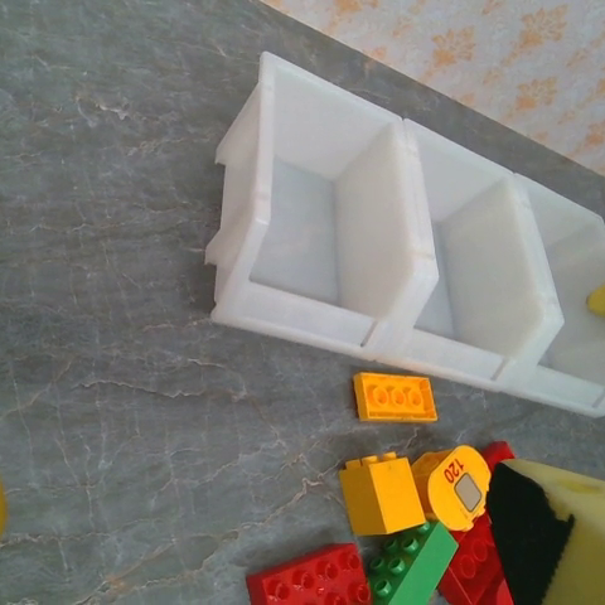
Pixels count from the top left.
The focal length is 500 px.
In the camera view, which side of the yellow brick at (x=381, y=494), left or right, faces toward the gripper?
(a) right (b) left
b
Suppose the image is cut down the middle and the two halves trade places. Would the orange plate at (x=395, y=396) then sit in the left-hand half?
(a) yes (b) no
a
